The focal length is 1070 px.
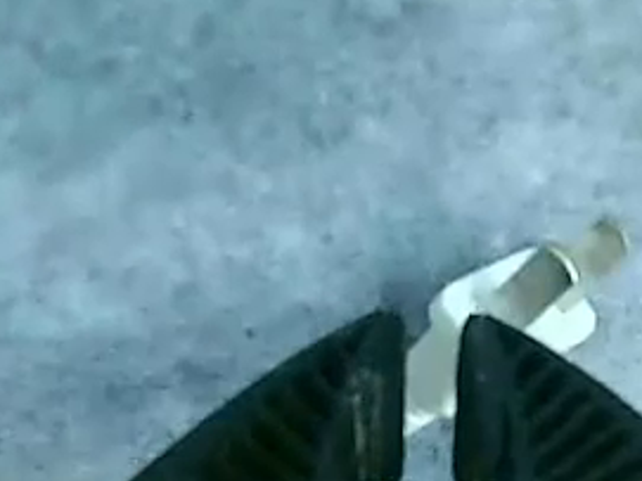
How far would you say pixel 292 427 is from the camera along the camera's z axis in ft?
0.351

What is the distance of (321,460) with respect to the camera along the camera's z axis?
4.08 inches

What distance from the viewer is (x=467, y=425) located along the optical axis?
0.118 metres

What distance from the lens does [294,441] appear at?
10.5cm

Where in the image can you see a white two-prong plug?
(529,283)

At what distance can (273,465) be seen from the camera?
10.2 cm

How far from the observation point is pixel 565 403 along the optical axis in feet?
0.355
